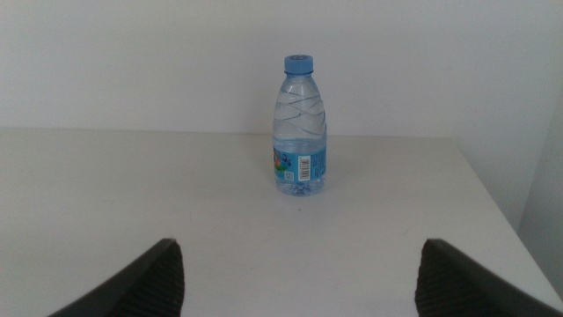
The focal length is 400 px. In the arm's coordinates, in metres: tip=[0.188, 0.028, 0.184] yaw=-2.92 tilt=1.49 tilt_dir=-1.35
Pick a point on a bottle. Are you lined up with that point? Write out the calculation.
Bottle: pixel (299, 132)
Going straight down, the gripper lands: below the image
Offset right in the image ≈ 0.013 m
Offset up in the image ≈ 0.332 m
Image right, in the arm's axes = (cos(yaw), sin(yaw)) = (cos(-2.92), sin(-2.92)) = (-0.976, -0.220)
Image up, in the arm's axes = (-sin(yaw), cos(yaw)) = (0.220, -0.976)
Move = offset right × image right + offset up × image up = 0.013 × (-0.976, -0.220) + 0.332 × (0.220, -0.976) = (0.060, -0.327) m
Target = tip + move = (0.188, 0.028) + (0.060, -0.327) = (0.248, -0.299) m
Distance to move = √(0.060² + (-0.327)²) = 0.332 m
Lined up (within 0.02 m)? 0.332 ≥ 0.02, so no
